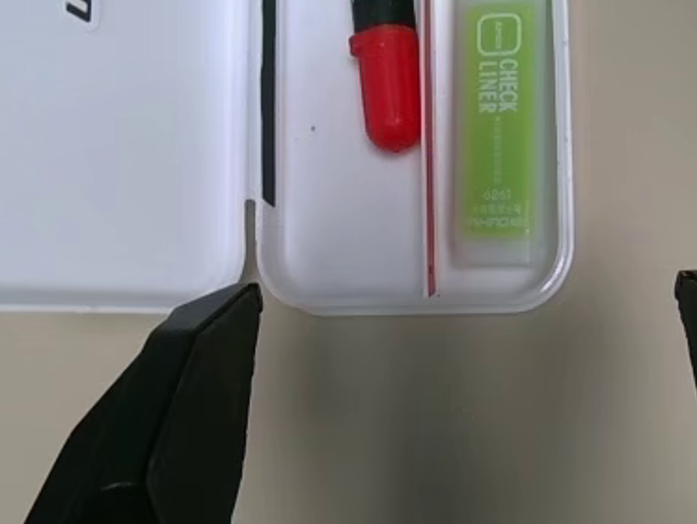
- Answer this for the image: the spot at [144, 362] closer to the camera than the spot at [483, 161]?
(A) No
(B) Yes
- B
- Answer this for the image: the spot at [58, 491] closer to the camera than the spot at [409, 381]?
(A) No
(B) Yes
- B
- I want to know how far the spot at [511, 295] is from the camera.
(A) 0.067 m
(B) 0.197 m
(C) 0.115 m
- B
- What's the distance from my viewpoint to the spot at [310, 159]?
(A) 0.217 m
(B) 0.367 m
- A
- Please report the distance between the lens and the spot at [479, 353].
(A) 0.199 m
(B) 0.117 m
- A
